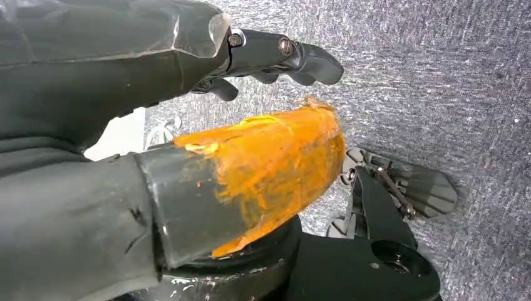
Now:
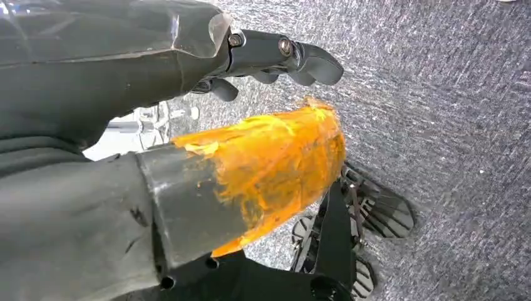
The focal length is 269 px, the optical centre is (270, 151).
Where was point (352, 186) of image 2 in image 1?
[380, 169]
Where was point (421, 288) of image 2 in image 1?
[485, 266]
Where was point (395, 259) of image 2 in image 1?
[446, 241]
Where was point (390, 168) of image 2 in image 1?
[415, 143]
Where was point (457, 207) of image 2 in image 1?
[500, 166]
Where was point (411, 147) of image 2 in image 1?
[432, 116]
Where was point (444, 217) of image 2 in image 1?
[489, 180]
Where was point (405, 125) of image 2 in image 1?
[420, 96]
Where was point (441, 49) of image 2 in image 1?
[438, 13]
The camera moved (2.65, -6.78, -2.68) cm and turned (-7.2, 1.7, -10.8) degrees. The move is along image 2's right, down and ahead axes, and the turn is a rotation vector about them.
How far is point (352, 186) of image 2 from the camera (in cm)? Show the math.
In image 1: (380, 169)
Lens distortion: small
Without the rotation = (380, 169) rotated by (7.2, -1.7, 10.8) degrees = (368, 155)
Disparity in y = 155 − 186 = -31 px
Pixels from centre = 155 − 151 = 4 px
Depth = (focal length × move down − pixels from centre × move ahead) ÷ disparity = (269 × (-6.78) − 4 × (-2.68)) ÷ (-31) = (-1823.82 − (-10.72)) ÷ (-31) = -1813.1 ÷ (-31) = 58.5 cm
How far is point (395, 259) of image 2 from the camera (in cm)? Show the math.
In image 1: (446, 241)
Lens distortion: small
Without the rotation = (446, 241) rotated by (7.2, -1.7, 10.8) degrees = (413, 232)
Disparity in y = 232 − 259 = -27 px
Pixels from centre = 232 − 151 = 81 px
Depth = (focal length × move down − pixels from centre × move ahead) ÷ disparity = (269 × (-6.78) − 81 × (-2.68)) ÷ (-27) = (-1823.82 − (-217.08)) ÷ (-27) = -1606.74 ÷ (-27) = 59.5 cm
